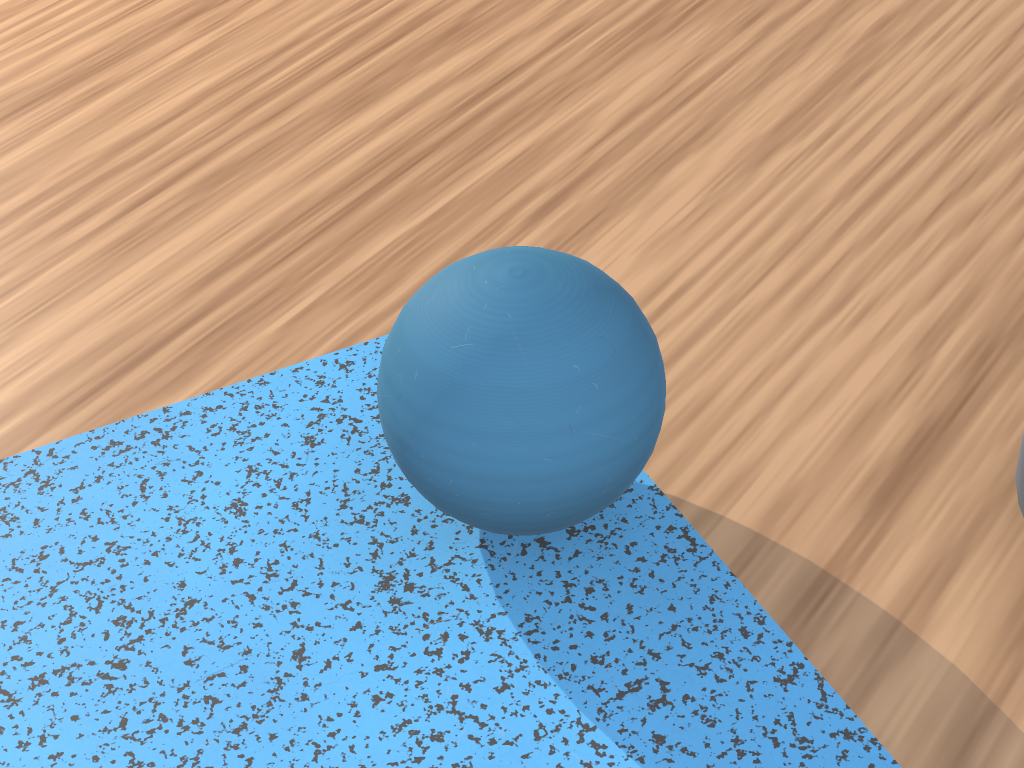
the point at 371,511–the ball at pixel 521,390 distance: 6.0 cm.
lens-to-ball at pixel 521,390 distance: 29.3 cm.
estimated 3D distance, the point at 243,202 to the point at 406,398: 15.1 cm.
the point at 374,435 depth: 35.6 cm.
